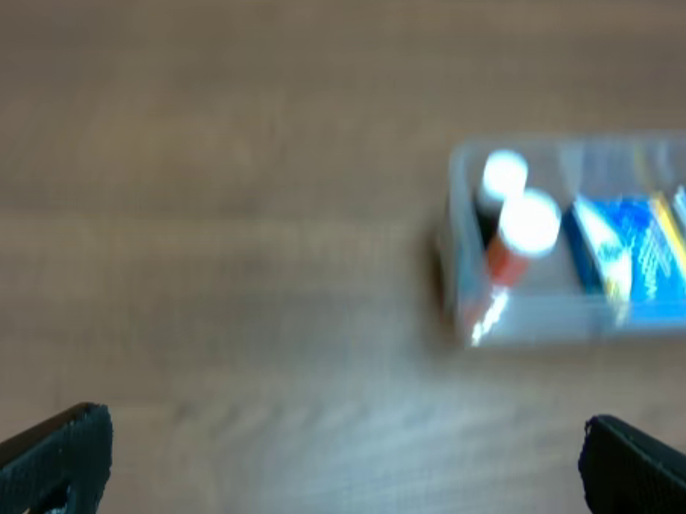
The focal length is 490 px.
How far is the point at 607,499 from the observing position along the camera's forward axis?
0.283ft

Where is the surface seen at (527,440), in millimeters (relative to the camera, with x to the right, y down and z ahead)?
(134, 134, 357)

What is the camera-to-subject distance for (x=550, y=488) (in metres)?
0.34

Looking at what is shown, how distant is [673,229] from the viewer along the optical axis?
0.41 meters

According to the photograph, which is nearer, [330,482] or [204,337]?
[330,482]

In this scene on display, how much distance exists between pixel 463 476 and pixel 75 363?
11.57 inches

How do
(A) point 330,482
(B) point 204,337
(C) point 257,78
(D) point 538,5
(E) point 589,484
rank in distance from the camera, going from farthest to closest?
1. (D) point 538,5
2. (C) point 257,78
3. (B) point 204,337
4. (A) point 330,482
5. (E) point 589,484

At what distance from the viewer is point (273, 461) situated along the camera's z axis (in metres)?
0.34

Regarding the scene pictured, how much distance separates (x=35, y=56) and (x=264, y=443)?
1.553ft

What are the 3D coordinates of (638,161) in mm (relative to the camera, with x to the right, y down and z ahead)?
(232, -75, 384)

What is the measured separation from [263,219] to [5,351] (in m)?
0.22

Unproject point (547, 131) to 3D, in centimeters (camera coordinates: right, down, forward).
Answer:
(21.2, -13.1, 51.0)

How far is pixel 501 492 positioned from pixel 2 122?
1.796ft

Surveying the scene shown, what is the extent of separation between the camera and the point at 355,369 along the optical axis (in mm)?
375

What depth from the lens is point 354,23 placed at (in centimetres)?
57.7

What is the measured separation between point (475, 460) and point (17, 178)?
45.5cm

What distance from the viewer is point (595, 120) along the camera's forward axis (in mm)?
522

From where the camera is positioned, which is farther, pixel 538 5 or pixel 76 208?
pixel 538 5

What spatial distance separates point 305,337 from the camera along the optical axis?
385 mm

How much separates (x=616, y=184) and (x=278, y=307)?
298mm

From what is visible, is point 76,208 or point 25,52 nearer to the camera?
point 76,208

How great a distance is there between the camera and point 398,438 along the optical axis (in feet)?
1.15

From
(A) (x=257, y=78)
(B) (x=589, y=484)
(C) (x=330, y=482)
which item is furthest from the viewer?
(A) (x=257, y=78)
